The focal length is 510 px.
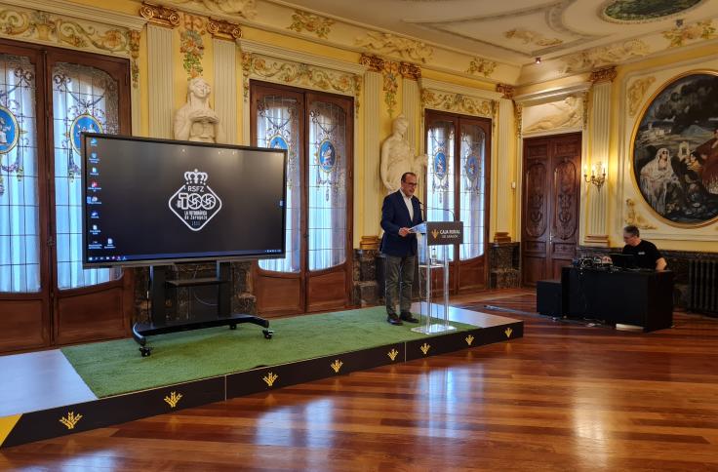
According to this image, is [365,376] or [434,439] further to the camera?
[365,376]

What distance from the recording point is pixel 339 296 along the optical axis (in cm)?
677

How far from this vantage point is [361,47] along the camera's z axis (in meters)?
6.74

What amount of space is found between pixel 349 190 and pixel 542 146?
366 cm

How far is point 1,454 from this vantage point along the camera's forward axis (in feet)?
8.56

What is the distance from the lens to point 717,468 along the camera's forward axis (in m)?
2.46

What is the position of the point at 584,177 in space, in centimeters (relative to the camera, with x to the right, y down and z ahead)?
(343, -90, 775)

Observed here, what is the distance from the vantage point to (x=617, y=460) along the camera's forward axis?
254 centimetres

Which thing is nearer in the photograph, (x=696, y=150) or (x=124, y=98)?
(x=124, y=98)

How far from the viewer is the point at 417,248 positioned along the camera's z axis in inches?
202

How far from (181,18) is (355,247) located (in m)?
3.40

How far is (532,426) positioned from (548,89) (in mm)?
6585

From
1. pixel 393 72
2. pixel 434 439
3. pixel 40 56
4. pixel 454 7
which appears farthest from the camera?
pixel 393 72

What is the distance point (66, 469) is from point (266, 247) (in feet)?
8.69

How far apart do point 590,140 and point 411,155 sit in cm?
280

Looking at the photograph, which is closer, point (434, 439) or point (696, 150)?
point (434, 439)

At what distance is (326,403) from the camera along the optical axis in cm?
335

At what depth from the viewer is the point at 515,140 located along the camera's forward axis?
870 cm

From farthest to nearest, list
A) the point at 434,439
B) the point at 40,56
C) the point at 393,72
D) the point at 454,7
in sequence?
the point at 393,72 > the point at 454,7 > the point at 40,56 > the point at 434,439

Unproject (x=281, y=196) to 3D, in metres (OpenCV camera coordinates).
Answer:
(-0.74, -0.38, 4.89)

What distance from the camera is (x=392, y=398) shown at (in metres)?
3.42

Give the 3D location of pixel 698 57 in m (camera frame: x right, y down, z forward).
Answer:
(4.36, -2.30, 6.55)

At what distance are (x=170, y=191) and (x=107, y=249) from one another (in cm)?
67
